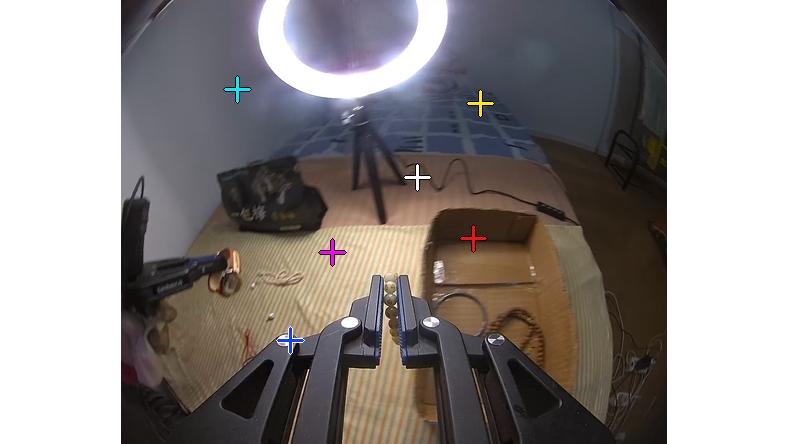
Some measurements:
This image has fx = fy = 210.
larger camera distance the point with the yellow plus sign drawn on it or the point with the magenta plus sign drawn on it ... The point with the yellow plus sign drawn on it.
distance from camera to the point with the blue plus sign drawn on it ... 7 centimeters.
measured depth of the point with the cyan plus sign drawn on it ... 48 centimeters.
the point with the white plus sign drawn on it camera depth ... 46 centimeters.
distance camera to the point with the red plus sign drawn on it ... 31 centimeters.
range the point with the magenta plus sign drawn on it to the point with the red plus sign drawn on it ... 23 centimeters.
